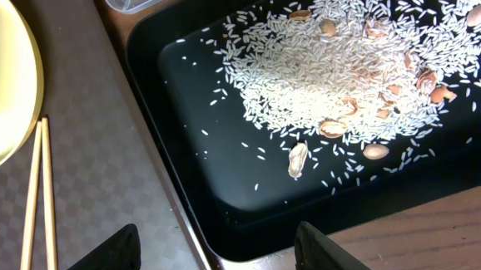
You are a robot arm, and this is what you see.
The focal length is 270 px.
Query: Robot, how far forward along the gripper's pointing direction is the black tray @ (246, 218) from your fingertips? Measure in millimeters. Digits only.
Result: 114
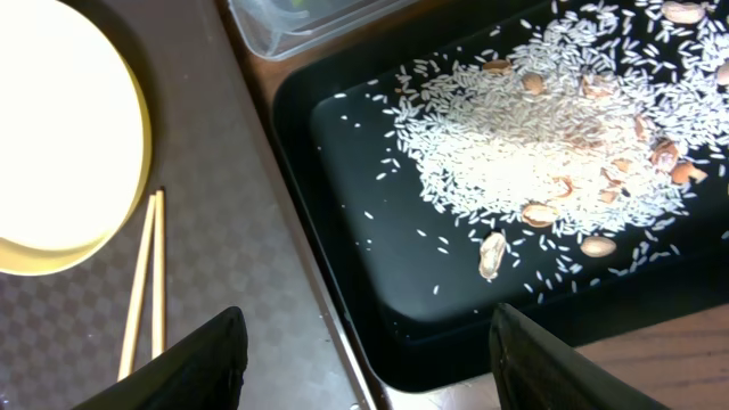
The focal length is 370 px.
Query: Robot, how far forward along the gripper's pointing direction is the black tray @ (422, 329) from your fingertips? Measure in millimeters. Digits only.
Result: 109
